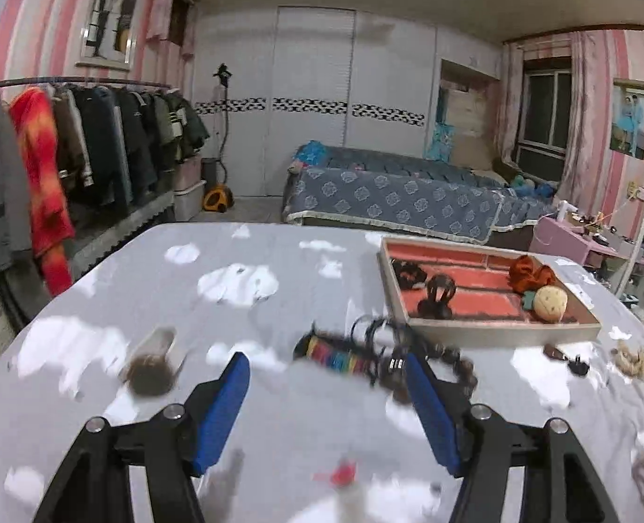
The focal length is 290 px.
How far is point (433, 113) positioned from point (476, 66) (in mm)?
990

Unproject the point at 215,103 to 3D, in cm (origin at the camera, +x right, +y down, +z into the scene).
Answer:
(-130.3, -195.8, 301.7)

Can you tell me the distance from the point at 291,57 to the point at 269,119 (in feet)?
2.74

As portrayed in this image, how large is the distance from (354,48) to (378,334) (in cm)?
360.4

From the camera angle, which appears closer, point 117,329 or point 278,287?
point 117,329

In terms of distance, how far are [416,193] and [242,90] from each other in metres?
2.66

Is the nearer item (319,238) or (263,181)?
(319,238)

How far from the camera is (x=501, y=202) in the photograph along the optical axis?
1.57m

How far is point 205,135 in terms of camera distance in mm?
2283

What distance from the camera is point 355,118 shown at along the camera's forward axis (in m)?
3.17

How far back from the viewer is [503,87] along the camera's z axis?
2.60 meters

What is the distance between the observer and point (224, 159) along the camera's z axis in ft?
10.90

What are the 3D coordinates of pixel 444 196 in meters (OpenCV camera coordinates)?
(0.714, -0.385, 1.558)

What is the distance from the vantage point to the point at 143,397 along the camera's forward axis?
0.20 meters

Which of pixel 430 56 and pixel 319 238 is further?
pixel 430 56

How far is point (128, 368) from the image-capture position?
7.57 inches

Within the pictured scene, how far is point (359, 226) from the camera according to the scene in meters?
1.62
